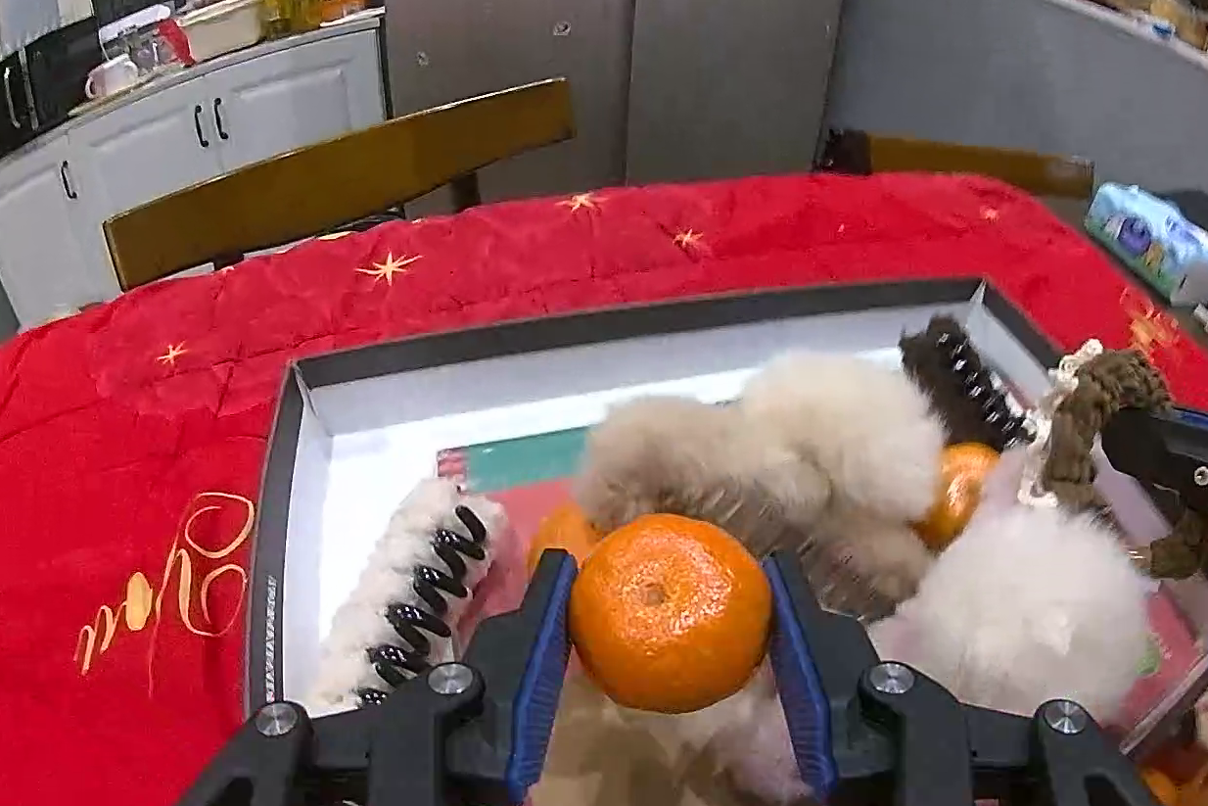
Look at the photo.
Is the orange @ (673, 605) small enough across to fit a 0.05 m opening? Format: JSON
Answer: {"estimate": true}
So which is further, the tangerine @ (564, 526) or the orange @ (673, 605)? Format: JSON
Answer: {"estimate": "tangerine"}
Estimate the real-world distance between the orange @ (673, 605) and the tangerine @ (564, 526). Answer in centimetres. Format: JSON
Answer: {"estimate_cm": 5.5}
